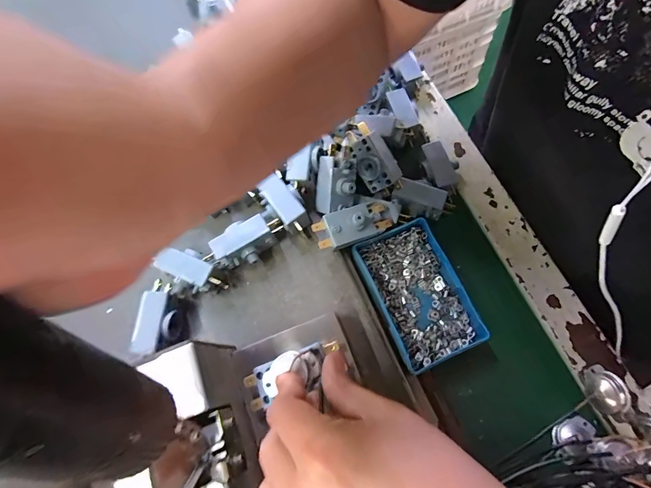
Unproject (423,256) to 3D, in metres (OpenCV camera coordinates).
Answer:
(0.089, 0.011, 0.325)

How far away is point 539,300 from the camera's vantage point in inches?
12.11

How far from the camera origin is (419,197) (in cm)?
33.0

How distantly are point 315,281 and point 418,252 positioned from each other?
9.5 cm

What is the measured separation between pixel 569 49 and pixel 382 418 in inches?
9.64

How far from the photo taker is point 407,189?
13.09 inches

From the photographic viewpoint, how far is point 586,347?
289 mm

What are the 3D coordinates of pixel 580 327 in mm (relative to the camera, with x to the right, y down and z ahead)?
(212, 69, 295)

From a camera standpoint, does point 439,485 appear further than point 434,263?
No

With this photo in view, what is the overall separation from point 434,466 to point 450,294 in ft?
0.582

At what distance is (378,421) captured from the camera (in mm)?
177

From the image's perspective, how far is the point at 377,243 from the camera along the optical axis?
32.6 centimetres

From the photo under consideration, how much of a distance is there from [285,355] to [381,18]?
0.719 ft

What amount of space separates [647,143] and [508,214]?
12.8 centimetres

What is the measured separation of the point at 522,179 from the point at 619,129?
10.6cm

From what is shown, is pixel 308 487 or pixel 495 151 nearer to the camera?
pixel 308 487

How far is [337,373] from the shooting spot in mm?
222

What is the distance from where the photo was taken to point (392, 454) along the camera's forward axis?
15.6 centimetres

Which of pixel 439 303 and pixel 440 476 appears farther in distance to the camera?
pixel 439 303

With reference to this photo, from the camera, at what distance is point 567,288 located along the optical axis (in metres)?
0.308

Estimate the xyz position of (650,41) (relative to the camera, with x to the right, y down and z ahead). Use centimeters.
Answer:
(16.3, -10.1, 17.6)
